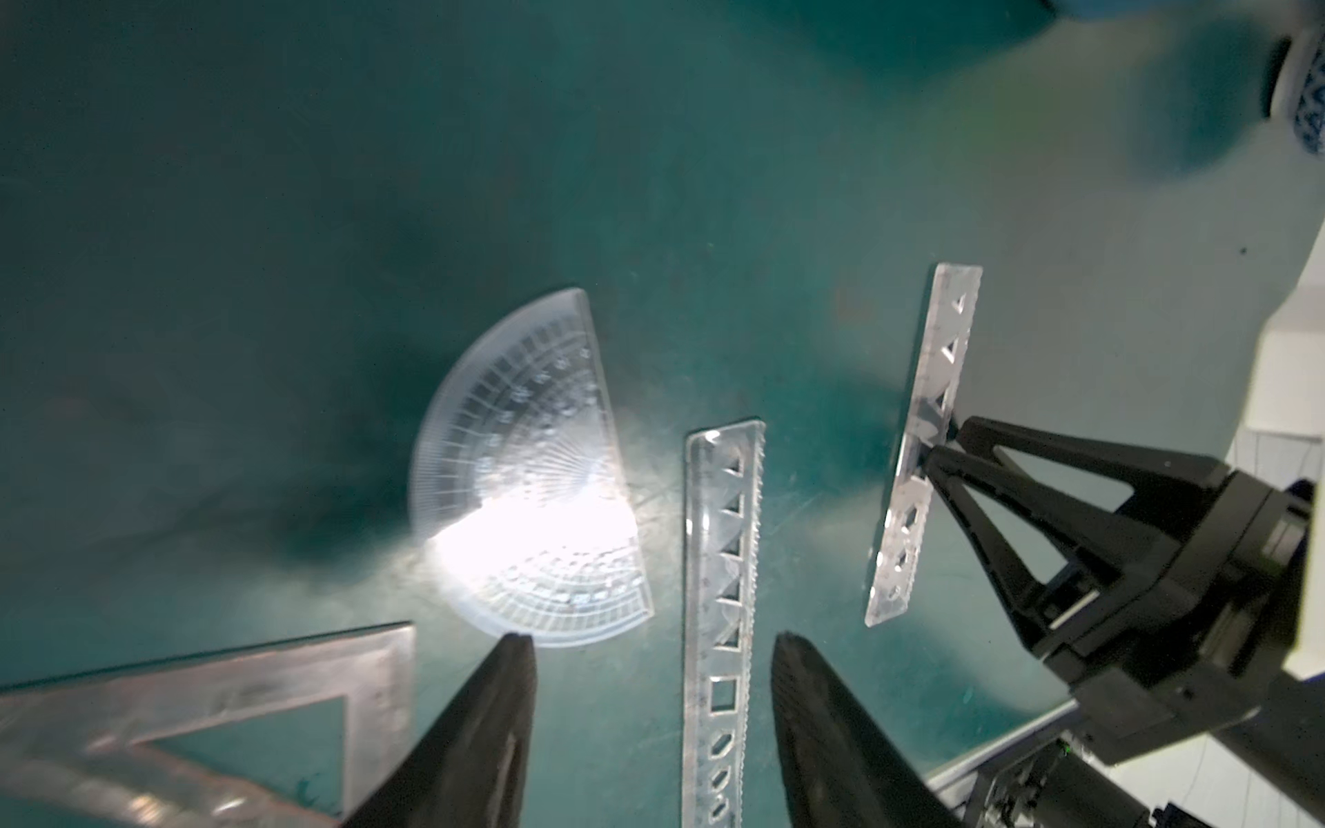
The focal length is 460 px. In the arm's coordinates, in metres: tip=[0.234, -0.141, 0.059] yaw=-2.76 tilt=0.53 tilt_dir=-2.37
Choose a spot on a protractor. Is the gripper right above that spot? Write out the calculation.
Protractor: at (531, 474)
Going straight down, the gripper lands at: (575, 542)
Gap right in the image ≈ -0.011 m
Gap up in the image ≈ 0.023 m
Image right, in the arm's axes = (cos(yaw), sin(yaw)) = (cos(-2.76), sin(-2.76)) = (-0.928, -0.372)
Image up, in the arm's axes = (-sin(yaw), cos(yaw)) = (0.372, -0.928)
Move = gap right · image right + gap up · image up = -0.011 · (-0.928, -0.372) + 0.023 · (0.372, -0.928) = (0.019, -0.017) m
New position = tip + move = (0.234, -0.141) + (0.019, -0.017) = (0.253, -0.158) m
Length of the move = √(0.019² + (-0.017)²) = 0.025 m
Lined up (within 0.02 m)? 0.025 ≥ 0.02, so no
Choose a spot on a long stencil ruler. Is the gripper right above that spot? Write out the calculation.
Long stencil ruler: at (724, 573)
Going straight down, the gripper lands at: (575, 542)
Gap right in the image ≈ 0.055 m
Gap up in the image ≈ -0.027 m
Image right, in the arm's axes = (cos(yaw), sin(yaw)) = (cos(-2.76), sin(-2.76)) = (-0.928, -0.372)
Image up, in the arm's axes = (-sin(yaw), cos(yaw)) = (0.372, -0.928)
Move = gap right · image right + gap up · image up = 0.055 · (-0.928, -0.372) + (-0.027) · (0.372, -0.928) = (-0.061, 0.005) m
New position = tip + move = (0.234, -0.141) + (-0.061, 0.005) = (0.173, -0.136) m
Length of the move = √((-0.061)² + 0.005²) = 0.061 m
Lined up (within 0.02 m)? 0.061 ≥ 0.02, so no
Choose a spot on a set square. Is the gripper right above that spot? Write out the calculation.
Set square: at (214, 690)
Going straight down, the gripper lands at: (575, 542)
Gap right in the image ≈ -0.084 m
Gap up in the image ≈ -0.010 m
Image right, in the arm's axes = (cos(yaw), sin(yaw)) = (cos(-2.76), sin(-2.76)) = (-0.928, -0.372)
Image up, in the arm's axes = (-sin(yaw), cos(yaw)) = (0.372, -0.928)
Move = gap right · image right + gap up · image up = -0.084 · (-0.928, -0.372) + (-0.010) · (0.372, -0.928) = (0.074, 0.041) m
New position = tip + move = (0.234, -0.141) + (0.074, 0.041) = (0.308, -0.100) m
Length of the move = √(0.074² + 0.041²) = 0.085 m
Lined up (within 0.02 m)? 0.085 ≥ 0.02, so no
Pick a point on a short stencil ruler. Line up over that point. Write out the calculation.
Short stencil ruler: at (939, 360)
Going straight down, the gripper lands at: (575, 542)
Gap right in the image ≈ 0.166 m
Gap up in the image ≈ 0.037 m
Image right, in the arm's axes = (cos(yaw), sin(yaw)) = (cos(-2.76), sin(-2.76)) = (-0.928, -0.372)
Image up, in the arm's axes = (-sin(yaw), cos(yaw)) = (0.372, -0.928)
Move = gap right · image right + gap up · image up = 0.166 · (-0.928, -0.372) + 0.037 · (0.372, -0.928) = (-0.140, -0.096) m
New position = tip + move = (0.234, -0.141) + (-0.140, -0.096) = (0.094, -0.237) m
Length of the move = √((-0.140)² + (-0.096)²) = 0.170 m
Already lined up (within 0.02 m)? 0.170 ≥ 0.02, so no
